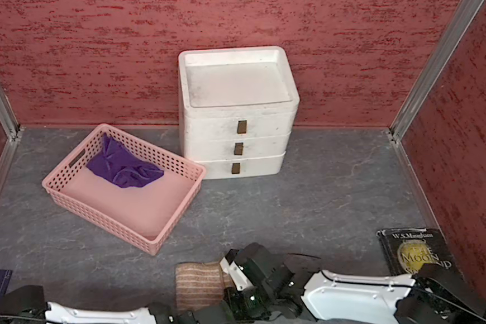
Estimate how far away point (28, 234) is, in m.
1.003
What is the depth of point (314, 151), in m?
1.188
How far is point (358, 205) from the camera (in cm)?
106.5
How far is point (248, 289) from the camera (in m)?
0.786
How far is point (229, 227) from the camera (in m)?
1.018
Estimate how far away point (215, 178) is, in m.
1.110
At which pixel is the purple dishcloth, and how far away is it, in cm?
(116, 164), 110.0 cm
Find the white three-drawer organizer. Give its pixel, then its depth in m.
(234, 132), 0.977 m
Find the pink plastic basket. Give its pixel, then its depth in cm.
(145, 216), 103.9 cm
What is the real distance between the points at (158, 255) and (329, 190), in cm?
49.6
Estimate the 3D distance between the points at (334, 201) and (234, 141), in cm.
32.1
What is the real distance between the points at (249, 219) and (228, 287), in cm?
27.9
